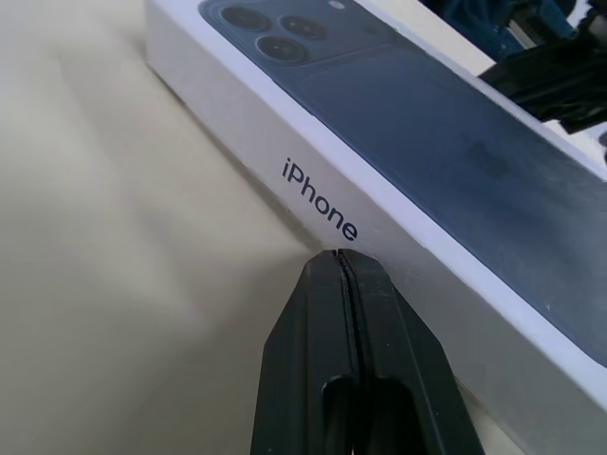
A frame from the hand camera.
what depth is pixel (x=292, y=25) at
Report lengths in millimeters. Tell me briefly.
The camera is separated from pixel (x=292, y=25) by 134 mm.

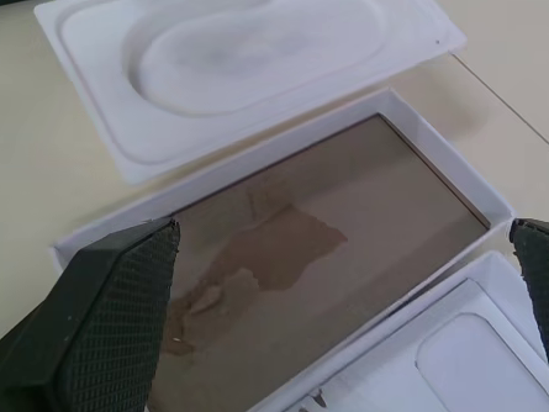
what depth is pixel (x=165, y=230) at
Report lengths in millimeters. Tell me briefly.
The camera is separated from pixel (x=165, y=230) by 95 mm.

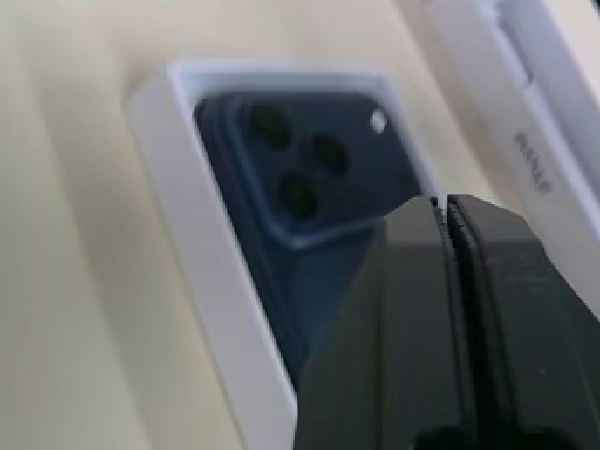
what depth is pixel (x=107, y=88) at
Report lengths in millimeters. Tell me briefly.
The camera is separated from pixel (x=107, y=88) by 173 mm.

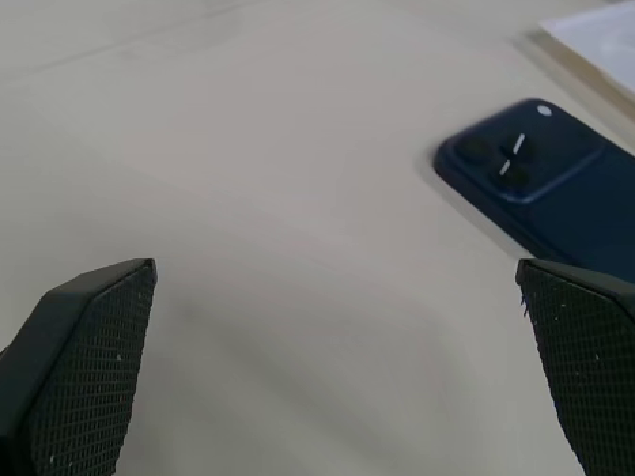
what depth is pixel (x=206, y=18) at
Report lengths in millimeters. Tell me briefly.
The camera is separated from pixel (x=206, y=18) by 272 mm.

